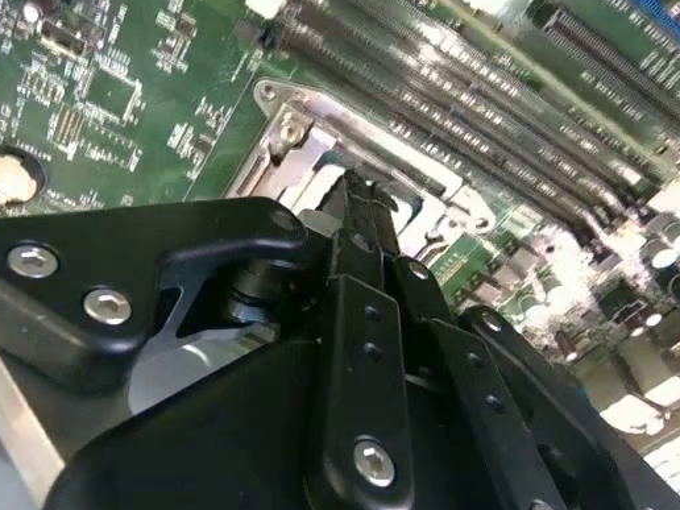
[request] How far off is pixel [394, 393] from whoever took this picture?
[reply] Approximately 7.7 centimeters.
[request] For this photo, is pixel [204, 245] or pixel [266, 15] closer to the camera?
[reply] Pixel [204, 245].
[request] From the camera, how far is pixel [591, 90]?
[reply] Approximately 17.0 centimeters.
